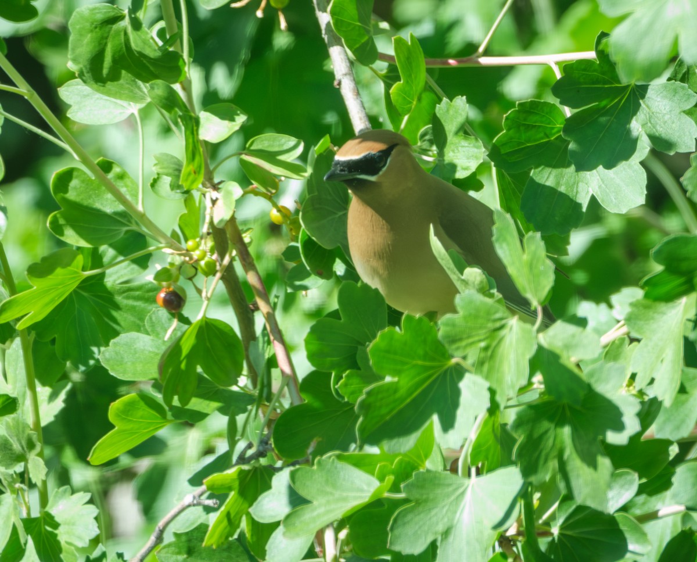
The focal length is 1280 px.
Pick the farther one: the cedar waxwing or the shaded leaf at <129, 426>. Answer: cedar waxwing
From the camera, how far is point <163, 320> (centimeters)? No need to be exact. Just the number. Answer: 58
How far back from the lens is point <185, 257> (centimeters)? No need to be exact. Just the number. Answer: 58
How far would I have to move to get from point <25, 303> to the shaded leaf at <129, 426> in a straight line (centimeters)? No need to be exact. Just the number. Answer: 7
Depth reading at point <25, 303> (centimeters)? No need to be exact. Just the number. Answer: 56
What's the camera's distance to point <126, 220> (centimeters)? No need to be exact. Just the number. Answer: 59
